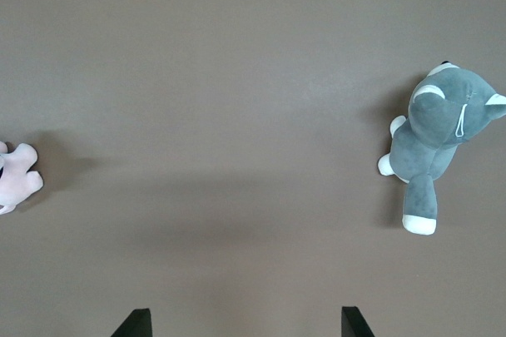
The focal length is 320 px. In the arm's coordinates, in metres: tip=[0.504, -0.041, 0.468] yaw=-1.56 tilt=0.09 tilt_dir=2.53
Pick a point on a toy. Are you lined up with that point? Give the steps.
Toy: pixel (453, 104)
Spot straight below the gripper: (273, 179)
Gap right in the picture ≈ 0.257 m
Gap up in the picture ≈ 0.125 m
Picture right, in the arm's axes = (cos(yaw), sin(yaw)) = (cos(-1.56), sin(-1.56)) = (0.011, -1.000)
Picture up, in the arm's axes = (-sin(yaw), cos(yaw)) = (1.000, 0.011)
Move = gap right * picture right + gap up * picture up = 0.257 * (0.011, -1.000) + 0.125 * (1.000, 0.011) = (0.128, -0.256) m
Target = tip + move = (0.504, -0.041) + (0.128, -0.256) = (0.632, -0.297) m
Distance to move = sqrt(0.128^2 + (-0.256)^2) = 0.286 m
Lined up (within 0.02 m)? 0.286 >= 0.02, so no
